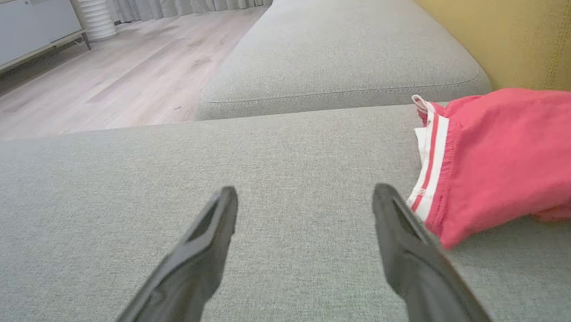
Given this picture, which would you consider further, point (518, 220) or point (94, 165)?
point (94, 165)

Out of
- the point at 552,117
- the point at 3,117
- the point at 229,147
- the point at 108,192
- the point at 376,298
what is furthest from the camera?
the point at 3,117

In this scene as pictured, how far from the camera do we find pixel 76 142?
1.517 feet

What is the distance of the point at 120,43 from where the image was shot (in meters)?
2.870

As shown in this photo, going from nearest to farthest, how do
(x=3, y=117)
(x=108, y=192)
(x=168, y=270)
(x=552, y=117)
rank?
(x=168, y=270) < (x=552, y=117) < (x=108, y=192) < (x=3, y=117)

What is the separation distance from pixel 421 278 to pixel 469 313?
0.042ft

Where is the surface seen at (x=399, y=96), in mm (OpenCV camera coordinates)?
(192, -108, 562)

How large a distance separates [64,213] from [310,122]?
268mm

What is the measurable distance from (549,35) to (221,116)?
0.539m

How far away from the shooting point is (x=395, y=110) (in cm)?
42.0

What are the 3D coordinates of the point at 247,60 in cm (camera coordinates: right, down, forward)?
(-7.8, -20.9, 71.3)

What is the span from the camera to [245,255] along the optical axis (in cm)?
23.6

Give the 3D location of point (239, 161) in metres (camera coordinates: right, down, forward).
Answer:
(-0.045, 0.001, 0.337)

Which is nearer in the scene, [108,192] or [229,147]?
[108,192]

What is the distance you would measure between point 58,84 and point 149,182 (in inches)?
88.10

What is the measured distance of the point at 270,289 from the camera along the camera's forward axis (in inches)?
8.33

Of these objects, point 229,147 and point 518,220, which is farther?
point 229,147

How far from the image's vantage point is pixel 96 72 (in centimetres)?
221.1

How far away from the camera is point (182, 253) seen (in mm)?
81

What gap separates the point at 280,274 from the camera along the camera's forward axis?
22.0cm

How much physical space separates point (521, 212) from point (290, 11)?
38.70 inches

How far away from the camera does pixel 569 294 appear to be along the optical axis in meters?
0.182

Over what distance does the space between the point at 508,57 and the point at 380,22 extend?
321 millimetres
